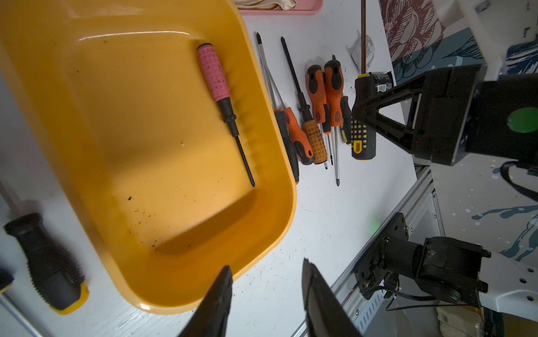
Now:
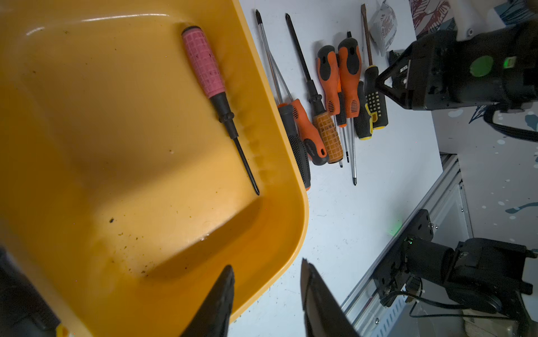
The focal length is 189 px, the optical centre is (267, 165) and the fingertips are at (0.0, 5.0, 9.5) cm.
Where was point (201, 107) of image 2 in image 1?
[208, 108]
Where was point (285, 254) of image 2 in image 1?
[273, 236]
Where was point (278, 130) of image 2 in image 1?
[273, 128]
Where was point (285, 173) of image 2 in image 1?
[278, 165]
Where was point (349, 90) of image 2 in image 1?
[333, 103]
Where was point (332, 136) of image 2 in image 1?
[318, 140]
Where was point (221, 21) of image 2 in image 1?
[229, 40]
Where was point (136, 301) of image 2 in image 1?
[148, 268]
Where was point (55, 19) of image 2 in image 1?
[98, 31]
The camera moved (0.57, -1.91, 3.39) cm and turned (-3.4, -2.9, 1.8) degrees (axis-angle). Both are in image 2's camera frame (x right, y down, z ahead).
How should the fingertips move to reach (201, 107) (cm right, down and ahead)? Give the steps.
Same point in image 1: (208, 108)
Lens distortion: small, but non-square pixels can throw off triangulation
Depth by eye ~ 18.4 cm
Right of the camera ~ -6.5 cm
Down from the camera ~ -5.3 cm
Offset = (right, down, depth) - fingertips = (-6.5, -5.3, 18.4) - (0.0, 5.0, 9.5) = (-6.5, -10.3, 8.9) cm
Between the fingers? no
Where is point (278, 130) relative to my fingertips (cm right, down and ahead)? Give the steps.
Same point in image 1: (273, 128)
Lens distortion: small, but non-square pixels can throw off triangulation
Depth by eye ~ 15.3 cm
Right of the camera ~ 0.8 cm
Down from the camera ~ -2.7 cm
Offset = (right, down, depth) - fingertips = (0.8, -2.7, 15.3) - (0.0, 5.0, 9.5) = (0.8, -7.7, 5.8) cm
Between the fingers? no
